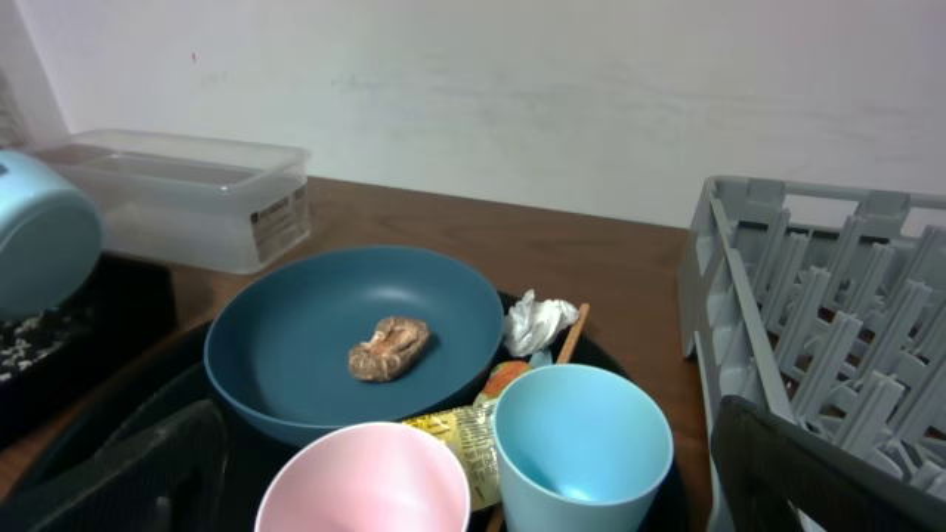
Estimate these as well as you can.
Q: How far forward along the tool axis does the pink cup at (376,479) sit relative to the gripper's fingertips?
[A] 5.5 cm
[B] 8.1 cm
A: [B] 8.1 cm
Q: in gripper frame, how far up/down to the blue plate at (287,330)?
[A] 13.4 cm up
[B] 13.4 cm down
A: [B] 13.4 cm down
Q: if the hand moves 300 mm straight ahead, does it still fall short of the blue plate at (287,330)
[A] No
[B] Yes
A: [A] No
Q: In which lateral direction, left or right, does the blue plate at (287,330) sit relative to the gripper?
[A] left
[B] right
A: [A] left
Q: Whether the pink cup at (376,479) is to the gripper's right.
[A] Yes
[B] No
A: [B] No
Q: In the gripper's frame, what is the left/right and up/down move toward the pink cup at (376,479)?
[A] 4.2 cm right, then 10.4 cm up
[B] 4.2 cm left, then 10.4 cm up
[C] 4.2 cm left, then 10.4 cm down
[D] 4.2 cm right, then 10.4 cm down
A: [C] 4.2 cm left, then 10.4 cm down
